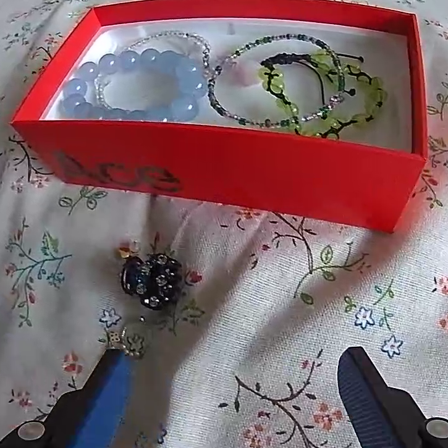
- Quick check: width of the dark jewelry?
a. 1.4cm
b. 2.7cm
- b. 2.7cm
